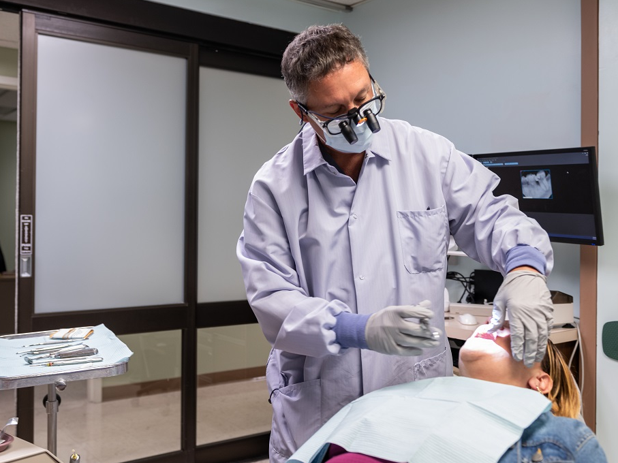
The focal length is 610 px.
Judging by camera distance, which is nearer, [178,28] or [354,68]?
[354,68]

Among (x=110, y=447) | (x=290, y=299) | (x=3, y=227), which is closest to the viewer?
(x=290, y=299)

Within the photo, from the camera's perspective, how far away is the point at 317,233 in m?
1.49

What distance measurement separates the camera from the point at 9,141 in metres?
6.19

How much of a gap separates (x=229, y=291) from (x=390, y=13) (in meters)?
1.85

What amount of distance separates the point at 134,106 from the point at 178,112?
231 millimetres

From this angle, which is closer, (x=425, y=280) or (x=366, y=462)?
(x=366, y=462)

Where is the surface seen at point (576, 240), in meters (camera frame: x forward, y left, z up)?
(2.42, -1.05, -0.04)

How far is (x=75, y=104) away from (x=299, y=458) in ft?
7.35

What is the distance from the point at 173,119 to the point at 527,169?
174 centimetres

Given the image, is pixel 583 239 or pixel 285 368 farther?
pixel 583 239

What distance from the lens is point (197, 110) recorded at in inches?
126

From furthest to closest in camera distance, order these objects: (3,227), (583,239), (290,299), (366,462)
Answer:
(3,227)
(583,239)
(290,299)
(366,462)

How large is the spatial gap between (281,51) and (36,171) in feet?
4.85

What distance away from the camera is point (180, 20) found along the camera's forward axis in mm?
3081

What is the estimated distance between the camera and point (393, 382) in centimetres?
149

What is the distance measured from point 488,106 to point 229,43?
1.38 meters

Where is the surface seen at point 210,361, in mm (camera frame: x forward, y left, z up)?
(3353, 539, -712)

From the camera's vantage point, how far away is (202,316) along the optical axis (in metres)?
3.23

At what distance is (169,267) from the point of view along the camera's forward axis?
3.16m

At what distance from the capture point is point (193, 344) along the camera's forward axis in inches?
125

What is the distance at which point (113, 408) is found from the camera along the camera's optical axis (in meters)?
3.24

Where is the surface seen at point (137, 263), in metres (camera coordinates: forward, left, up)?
(3.07, 0.86, -0.16)
